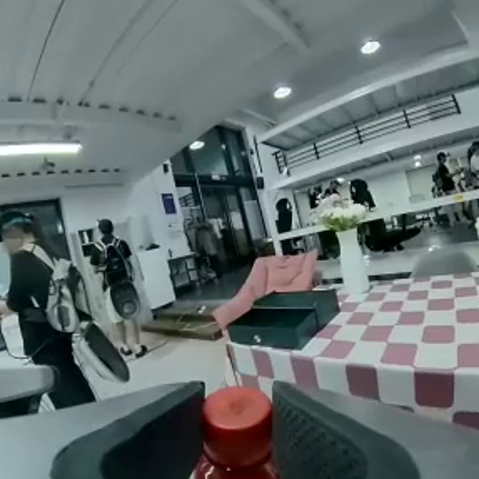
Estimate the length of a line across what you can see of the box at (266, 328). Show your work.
Real size ~ 25.3 cm
Endpoints: (227, 328), (317, 328)
Size in the image = 317 - 227 = 90 px
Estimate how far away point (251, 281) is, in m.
2.126
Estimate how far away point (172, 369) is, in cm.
246.0
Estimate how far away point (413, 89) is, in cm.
144.5
